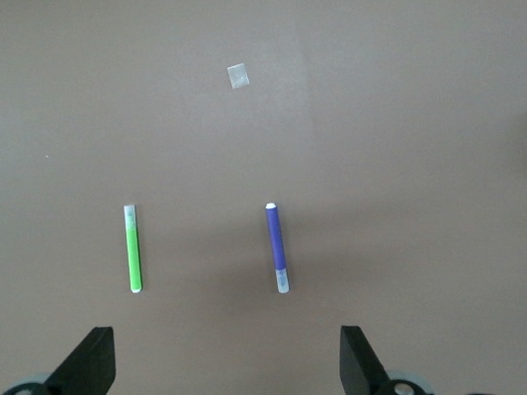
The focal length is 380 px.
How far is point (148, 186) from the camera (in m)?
0.555
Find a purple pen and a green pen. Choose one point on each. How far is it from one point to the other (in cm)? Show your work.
Purple pen: at (272, 210), depth ≈ 54.4 cm
Green pen: at (129, 208), depth ≈ 55.8 cm
Offset in the image plane ≈ 20.8 cm
Depth offset = 55.8 - 54.4 = 1.4 cm
Straight-line distance = √(offset in the image plane² + depth offset²) = √(20.8² + 1.4²) = 20.8 cm
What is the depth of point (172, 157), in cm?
54.7
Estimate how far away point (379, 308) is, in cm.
56.0
